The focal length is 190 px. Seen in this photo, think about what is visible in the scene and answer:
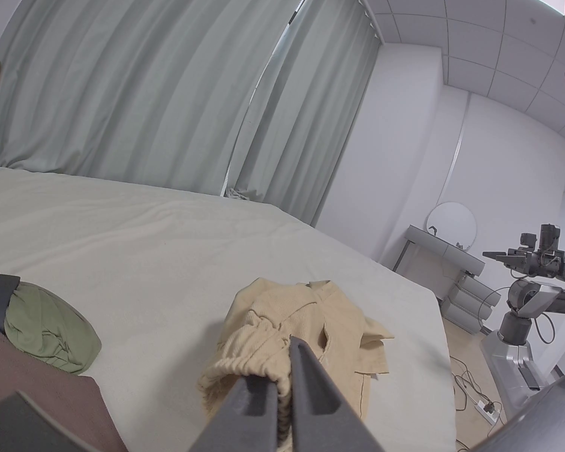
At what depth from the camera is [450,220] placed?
2.022 meters

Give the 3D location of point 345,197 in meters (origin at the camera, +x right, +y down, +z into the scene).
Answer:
(0.739, -0.334, 2.214)

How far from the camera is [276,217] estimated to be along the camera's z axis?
132.0cm

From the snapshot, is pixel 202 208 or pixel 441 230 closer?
pixel 202 208

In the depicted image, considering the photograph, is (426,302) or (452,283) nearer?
(426,302)

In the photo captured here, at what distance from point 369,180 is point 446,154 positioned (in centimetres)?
121.7

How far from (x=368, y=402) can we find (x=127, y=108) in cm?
134.5

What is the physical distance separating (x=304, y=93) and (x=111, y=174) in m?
1.471

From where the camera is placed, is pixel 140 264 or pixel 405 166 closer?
pixel 140 264

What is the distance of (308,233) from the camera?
1167 millimetres

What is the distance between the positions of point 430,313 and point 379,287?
253 millimetres

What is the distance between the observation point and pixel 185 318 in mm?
265

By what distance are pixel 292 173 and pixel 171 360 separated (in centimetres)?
176.8

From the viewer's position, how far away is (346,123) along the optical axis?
202.6cm

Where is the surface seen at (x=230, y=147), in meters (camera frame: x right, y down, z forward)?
(-0.354, -0.535, 1.254)

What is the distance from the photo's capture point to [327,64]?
1.452m

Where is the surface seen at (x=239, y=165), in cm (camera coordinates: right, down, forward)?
(-31.1, -44.7, 138.1)

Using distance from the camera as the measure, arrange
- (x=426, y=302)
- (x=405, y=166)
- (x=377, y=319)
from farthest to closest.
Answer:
1. (x=405, y=166)
2. (x=426, y=302)
3. (x=377, y=319)

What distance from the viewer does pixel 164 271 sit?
350 millimetres

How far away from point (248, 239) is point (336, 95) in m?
1.809

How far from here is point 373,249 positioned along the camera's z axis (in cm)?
214.9

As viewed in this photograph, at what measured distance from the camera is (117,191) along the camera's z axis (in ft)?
2.180

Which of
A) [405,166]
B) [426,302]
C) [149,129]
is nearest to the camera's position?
[426,302]
